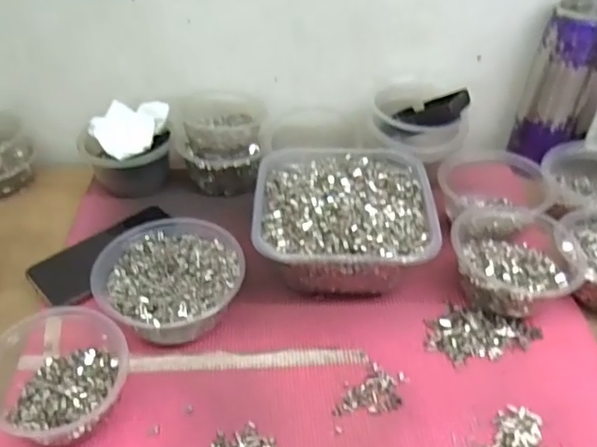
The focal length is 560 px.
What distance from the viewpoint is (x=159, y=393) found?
47.3 centimetres

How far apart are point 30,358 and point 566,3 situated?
649 mm

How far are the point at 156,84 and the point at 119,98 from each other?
50 mm

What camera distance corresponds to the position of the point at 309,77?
0.690 meters

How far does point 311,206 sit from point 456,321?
0.173 m

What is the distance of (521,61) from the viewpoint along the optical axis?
0.680 metres

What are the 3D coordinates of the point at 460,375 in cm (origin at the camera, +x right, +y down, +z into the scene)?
(13.9, 13.2, 49.3)

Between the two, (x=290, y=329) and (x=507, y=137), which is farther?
(x=507, y=137)

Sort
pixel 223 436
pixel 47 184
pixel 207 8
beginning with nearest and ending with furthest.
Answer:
1. pixel 223 436
2. pixel 207 8
3. pixel 47 184

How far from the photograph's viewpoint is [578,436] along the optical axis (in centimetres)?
45.4

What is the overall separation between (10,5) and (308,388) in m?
0.550

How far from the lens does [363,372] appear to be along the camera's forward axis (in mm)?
494

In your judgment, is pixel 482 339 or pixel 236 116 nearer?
pixel 482 339

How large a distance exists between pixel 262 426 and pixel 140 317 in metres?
0.139

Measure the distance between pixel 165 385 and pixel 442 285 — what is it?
285 millimetres

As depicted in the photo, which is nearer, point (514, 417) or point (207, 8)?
point (514, 417)

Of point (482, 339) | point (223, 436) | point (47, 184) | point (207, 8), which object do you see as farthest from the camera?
point (47, 184)

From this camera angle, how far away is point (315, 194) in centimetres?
56.4

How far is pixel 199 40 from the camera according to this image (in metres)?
0.660

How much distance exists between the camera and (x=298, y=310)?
0.547m

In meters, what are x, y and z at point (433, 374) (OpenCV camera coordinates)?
(0.116, 0.131, 0.493)

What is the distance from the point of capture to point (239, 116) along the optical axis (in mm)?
686

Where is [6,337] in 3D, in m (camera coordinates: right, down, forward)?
(-0.231, 0.091, 0.436)
